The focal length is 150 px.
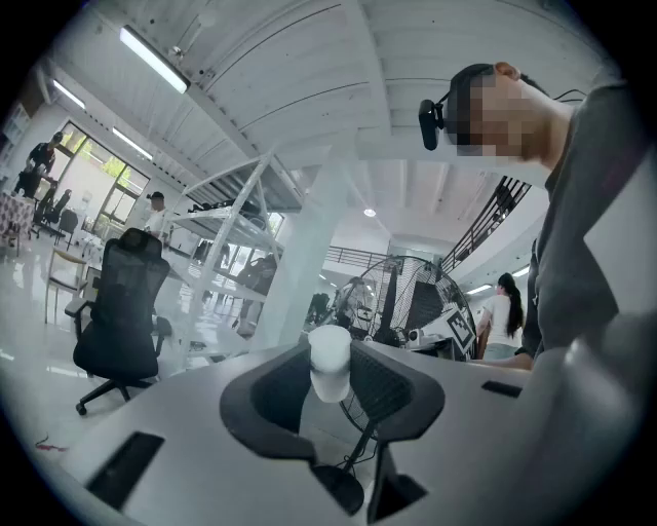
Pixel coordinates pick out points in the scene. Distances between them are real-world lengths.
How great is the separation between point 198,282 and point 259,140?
2.30 metres

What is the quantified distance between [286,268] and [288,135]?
1880 mm

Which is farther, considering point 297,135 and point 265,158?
point 297,135

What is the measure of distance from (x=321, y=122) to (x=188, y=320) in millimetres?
2176

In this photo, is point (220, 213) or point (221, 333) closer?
point (220, 213)

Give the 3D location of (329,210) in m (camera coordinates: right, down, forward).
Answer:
(0.006, -0.401, 1.147)

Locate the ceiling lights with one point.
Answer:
(154, 60)

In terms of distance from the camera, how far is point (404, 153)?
4.197ft

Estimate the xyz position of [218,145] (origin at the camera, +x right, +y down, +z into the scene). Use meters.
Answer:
(-1.927, -2.057, 1.986)

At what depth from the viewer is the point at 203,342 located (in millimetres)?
799

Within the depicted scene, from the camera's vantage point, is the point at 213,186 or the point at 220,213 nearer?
the point at 220,213

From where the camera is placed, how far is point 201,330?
0.94 meters

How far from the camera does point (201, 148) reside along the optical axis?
2070 millimetres

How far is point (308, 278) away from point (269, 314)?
1.178ft

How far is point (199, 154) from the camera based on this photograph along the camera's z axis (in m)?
2.24

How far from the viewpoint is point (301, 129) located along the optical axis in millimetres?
1588

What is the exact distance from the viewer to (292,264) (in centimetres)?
103.4

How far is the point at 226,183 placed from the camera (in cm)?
128.1
